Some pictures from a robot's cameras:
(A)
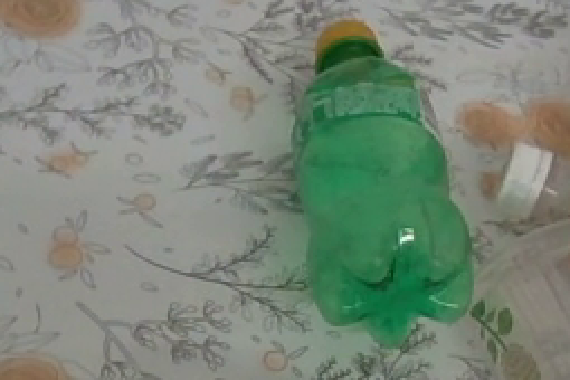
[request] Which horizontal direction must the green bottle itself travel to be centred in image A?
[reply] Left.
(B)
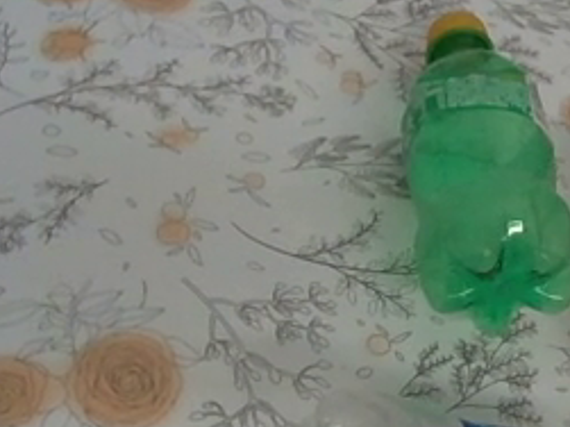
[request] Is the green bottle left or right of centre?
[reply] Right.
